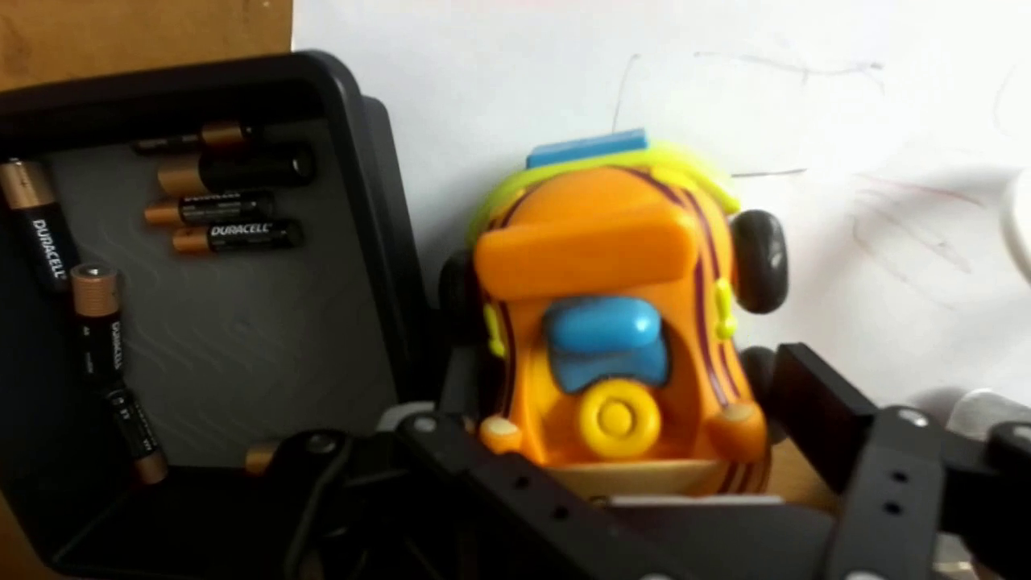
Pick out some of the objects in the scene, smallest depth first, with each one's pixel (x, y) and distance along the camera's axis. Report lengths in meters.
1. orange toy car: [604, 275], 0.130 m
2. white paper sheet: [908, 121], 0.160 m
3. Duracell battery: [225, 135], 0.179 m
4. Duracell battery: [202, 173], 0.187 m
5. Duracell battery: [238, 207], 0.198 m
6. Duracell battery: [281, 234], 0.201 m
7. Duracell battery: [43, 228], 0.212 m
8. Duracell battery: [97, 304], 0.222 m
9. black plastic tray: [225, 354], 0.234 m
10. Duracell battery: [149, 459], 0.256 m

